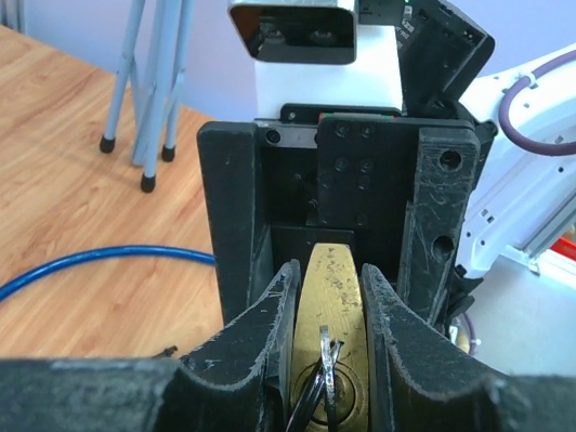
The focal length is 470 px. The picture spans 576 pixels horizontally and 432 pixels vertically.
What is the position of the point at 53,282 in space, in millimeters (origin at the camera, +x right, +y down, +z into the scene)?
(-246, 70, 521)

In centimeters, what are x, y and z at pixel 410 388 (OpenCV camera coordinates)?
(1.6, 2.3, 6.0)

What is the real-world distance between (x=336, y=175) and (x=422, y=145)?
39 millimetres

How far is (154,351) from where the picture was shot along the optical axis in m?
0.499

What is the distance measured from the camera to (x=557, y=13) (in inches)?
24.19

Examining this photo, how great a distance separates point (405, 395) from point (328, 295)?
49 millimetres

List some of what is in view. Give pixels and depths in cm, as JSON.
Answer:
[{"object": "key", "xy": [328, 370], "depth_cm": 9.8}, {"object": "brass padlock", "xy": [337, 289], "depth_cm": 11.4}]

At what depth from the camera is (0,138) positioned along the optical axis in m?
0.642

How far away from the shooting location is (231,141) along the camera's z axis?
17.5 centimetres

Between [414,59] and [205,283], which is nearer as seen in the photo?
[414,59]

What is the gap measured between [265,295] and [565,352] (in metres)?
0.757

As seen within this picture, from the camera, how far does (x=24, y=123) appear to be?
676 millimetres

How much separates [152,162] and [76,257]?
0.520 ft

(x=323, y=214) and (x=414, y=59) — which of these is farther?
(x=414, y=59)

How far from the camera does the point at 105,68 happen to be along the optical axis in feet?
2.824

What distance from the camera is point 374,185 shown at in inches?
7.41

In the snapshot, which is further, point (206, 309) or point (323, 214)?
point (206, 309)

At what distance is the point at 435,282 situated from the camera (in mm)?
169
